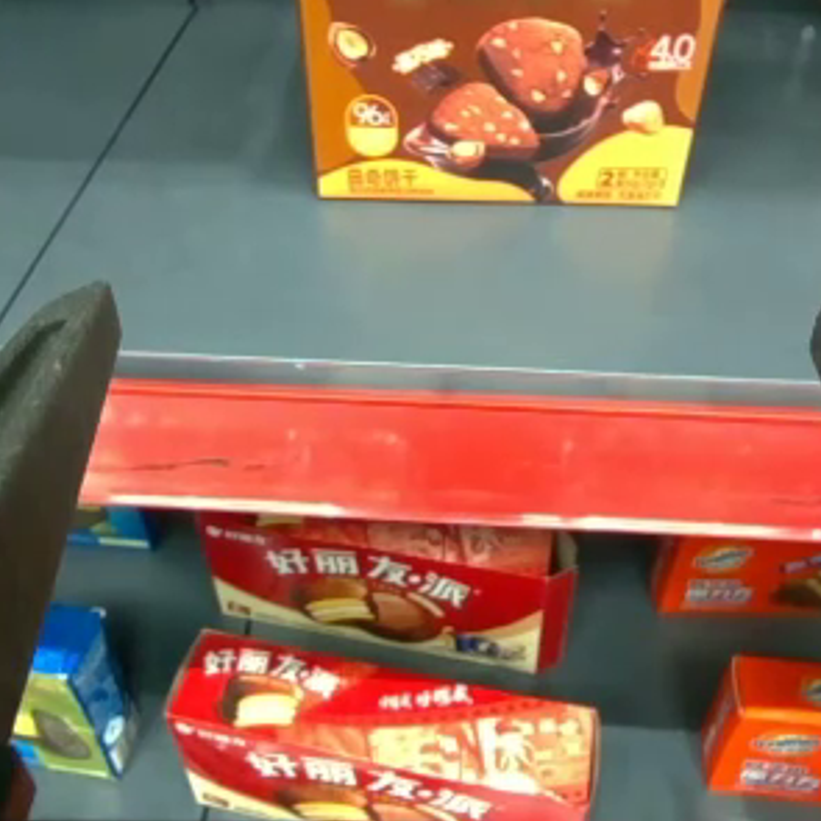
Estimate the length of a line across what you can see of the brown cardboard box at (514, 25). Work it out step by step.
Real size: about 13.7 cm
Edges: (299, 25), (719, 25)
Apparent size = 719 - 299 = 420 px
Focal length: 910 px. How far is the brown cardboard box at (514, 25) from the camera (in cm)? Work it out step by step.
Depth = focal length * real size / apparent size = 910 * 13.7 / 420 = 29.7 cm
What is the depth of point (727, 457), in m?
0.271
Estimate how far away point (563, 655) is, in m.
0.672
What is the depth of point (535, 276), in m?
0.313
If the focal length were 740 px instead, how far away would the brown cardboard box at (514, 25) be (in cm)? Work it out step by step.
Depth = focal length * real size / apparent size = 740 * 13.7 / 420 = 24.1 cm
